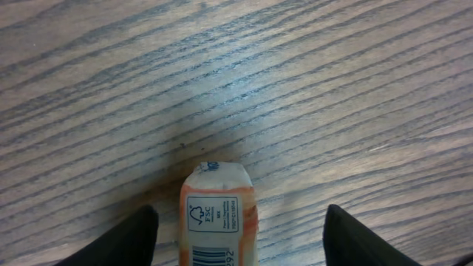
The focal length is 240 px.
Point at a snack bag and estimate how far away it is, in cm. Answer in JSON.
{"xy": [219, 210], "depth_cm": 7.2}
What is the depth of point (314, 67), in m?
0.134
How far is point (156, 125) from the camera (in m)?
0.123
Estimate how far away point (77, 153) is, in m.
0.119
